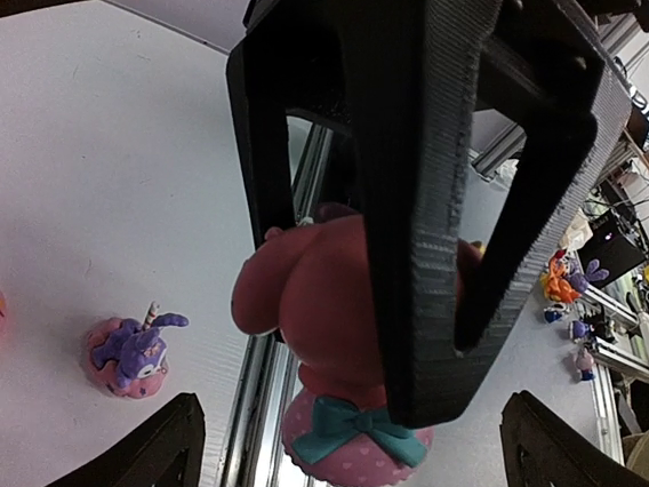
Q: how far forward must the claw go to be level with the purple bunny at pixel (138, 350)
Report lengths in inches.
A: Roughly 4in.
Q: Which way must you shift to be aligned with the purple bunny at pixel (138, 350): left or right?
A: Confirmed: left.
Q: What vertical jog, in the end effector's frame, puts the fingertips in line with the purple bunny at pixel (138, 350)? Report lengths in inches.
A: Move the gripper 3in down.
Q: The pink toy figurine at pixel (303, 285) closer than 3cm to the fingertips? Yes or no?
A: no
